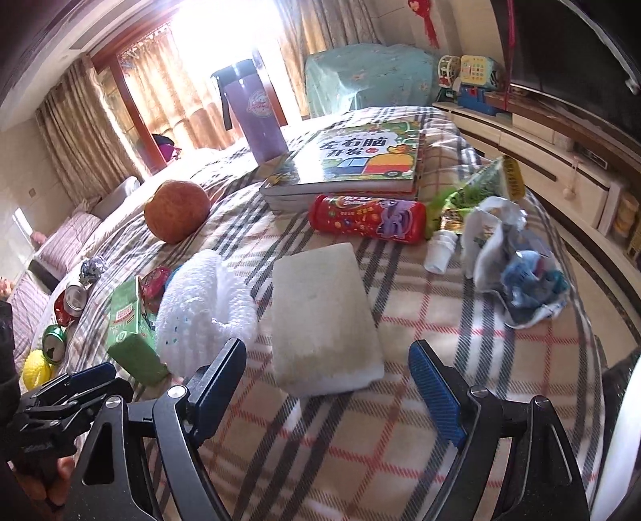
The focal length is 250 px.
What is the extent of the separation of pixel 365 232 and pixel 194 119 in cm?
372.8

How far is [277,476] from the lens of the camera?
0.297ft

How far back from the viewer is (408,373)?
0.110 meters

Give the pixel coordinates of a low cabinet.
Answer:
(561, 168)

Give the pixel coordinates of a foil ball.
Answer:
(91, 269)

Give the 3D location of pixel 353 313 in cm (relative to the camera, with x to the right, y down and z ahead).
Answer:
(1.3, 1.7, 11.2)

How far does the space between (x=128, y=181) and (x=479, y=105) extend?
2717 mm

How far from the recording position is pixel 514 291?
0.298 ft

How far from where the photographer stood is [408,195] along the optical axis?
184 mm

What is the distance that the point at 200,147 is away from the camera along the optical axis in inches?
113.96

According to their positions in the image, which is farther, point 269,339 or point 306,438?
point 269,339

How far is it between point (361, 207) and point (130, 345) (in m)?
0.192

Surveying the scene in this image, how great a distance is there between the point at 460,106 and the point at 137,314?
1.613 meters

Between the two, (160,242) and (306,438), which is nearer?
(306,438)

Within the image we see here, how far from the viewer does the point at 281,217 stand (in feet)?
0.800

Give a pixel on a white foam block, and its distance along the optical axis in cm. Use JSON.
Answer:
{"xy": [320, 313], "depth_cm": 11.5}

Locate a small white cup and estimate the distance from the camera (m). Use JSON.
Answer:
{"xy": [440, 250], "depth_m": 0.145}

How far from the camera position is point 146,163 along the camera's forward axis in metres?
1.777

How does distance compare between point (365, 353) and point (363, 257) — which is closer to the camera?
point (365, 353)

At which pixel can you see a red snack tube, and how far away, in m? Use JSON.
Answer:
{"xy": [366, 219], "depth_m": 0.173}

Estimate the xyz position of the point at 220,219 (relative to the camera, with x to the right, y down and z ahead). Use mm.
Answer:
(-129, -69, 279)

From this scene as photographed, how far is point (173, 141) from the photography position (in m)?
2.648
